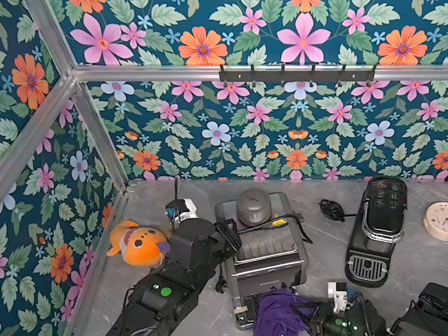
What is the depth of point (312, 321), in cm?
79.4
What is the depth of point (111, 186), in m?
1.231
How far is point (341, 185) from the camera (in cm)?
123.3
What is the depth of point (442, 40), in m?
0.899
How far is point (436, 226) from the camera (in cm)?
106.9
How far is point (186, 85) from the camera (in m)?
0.995
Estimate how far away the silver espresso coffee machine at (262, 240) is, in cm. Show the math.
Physical size ≈ 21.0 cm
Edges: (257, 189), (267, 290)
Apparent size = √((267 − 257)² + (290 − 189)²) = 101 px
Focal length ≈ 360 px
Distance from the camera = focal length × physical size ÷ apparent size = 360 × 21.0 ÷ 101 = 74.9 cm
